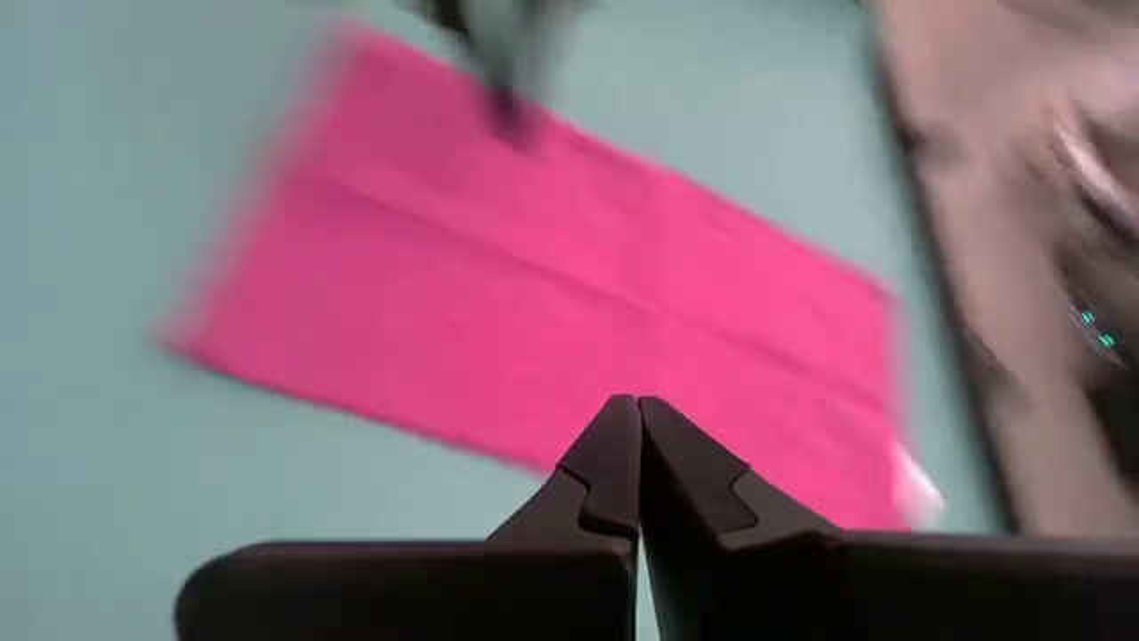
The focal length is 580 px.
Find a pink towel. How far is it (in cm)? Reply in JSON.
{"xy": [472, 282], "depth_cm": 34.3}
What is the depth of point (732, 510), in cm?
6.3
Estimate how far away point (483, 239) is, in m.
0.357
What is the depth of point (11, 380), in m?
0.233
